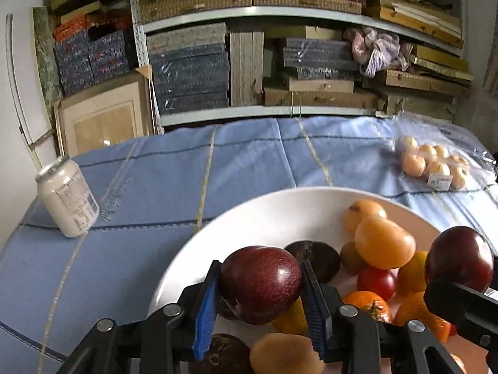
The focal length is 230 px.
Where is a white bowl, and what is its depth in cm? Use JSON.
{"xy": [260, 215], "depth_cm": 20.5}
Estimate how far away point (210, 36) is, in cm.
87.0
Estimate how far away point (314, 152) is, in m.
0.340
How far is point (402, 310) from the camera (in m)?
0.116
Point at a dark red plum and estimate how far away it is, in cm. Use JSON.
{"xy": [260, 279], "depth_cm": 9.5}
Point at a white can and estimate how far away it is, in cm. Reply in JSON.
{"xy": [67, 200], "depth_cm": 19.5}
